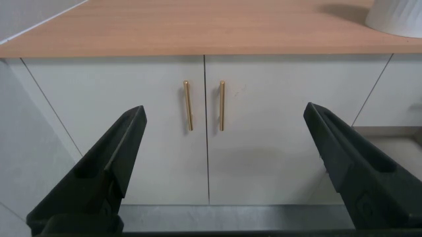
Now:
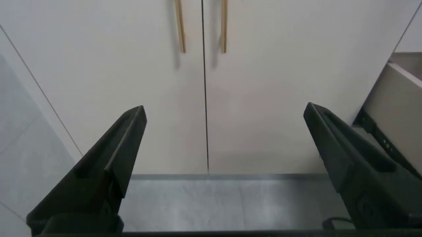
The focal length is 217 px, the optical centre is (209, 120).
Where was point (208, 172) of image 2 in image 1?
[208, 202]
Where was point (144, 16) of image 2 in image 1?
[162, 105]
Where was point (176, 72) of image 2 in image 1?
[184, 138]
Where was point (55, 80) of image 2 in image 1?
[88, 142]
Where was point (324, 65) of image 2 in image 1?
[299, 133]
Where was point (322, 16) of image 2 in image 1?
[296, 106]
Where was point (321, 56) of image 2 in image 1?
[297, 128]
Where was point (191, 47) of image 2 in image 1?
[197, 123]
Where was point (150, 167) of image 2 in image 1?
[159, 198]
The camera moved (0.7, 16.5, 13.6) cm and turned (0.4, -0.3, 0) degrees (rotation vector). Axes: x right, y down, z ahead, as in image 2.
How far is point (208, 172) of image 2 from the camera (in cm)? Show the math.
Match in image 1: (208, 202)
Lens distortion: small
Corrected for the turn = (208, 202) rotated by (-0.4, 0.3, 0) degrees = (209, 204)
Shift in y = 204 − 172 = 32 px
Pixels from centre = 204 − 120 = 84 px
Depth = (focal length × move down − pixels from centre × move ahead) ÷ shift = (217 × 16.5 − 84 × 13.6) ÷ 32 = (3580.5 − 1142.4) ÷ 32 = 2438.1 ÷ 32 = 76.2 cm
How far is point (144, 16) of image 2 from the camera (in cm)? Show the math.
Match in image 1: (162, 105)
Lens distortion: small
Corrected for the turn = (162, 105) rotated by (-0.4, 0.3, 0) degrees = (163, 107)
Shift in y = 107 − 16 = 91 px
Pixels from centre = 107 − 120 = -13 px
Depth = (focal length × move down − pixels from centre × move ahead) ÷ shift = (217 × 16.5 − (-13) × 13.6) ÷ 91 = (3580.5 − (-176.8)) ÷ 91 = 3757.3 ÷ 91 = 41.3 cm
